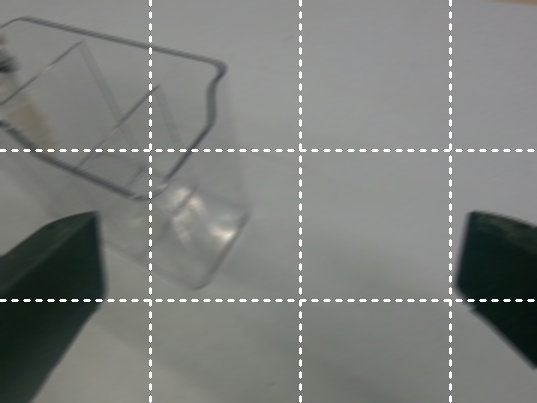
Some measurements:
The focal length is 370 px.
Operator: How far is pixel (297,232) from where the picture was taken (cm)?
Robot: 21.2 cm
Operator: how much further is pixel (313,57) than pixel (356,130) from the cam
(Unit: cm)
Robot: 5.0 cm
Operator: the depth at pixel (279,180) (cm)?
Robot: 23.4 cm
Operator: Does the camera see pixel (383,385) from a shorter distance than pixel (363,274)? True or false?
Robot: true
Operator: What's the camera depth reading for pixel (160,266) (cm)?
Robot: 18.3 cm
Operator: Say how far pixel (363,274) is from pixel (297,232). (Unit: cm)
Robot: 4.2 cm
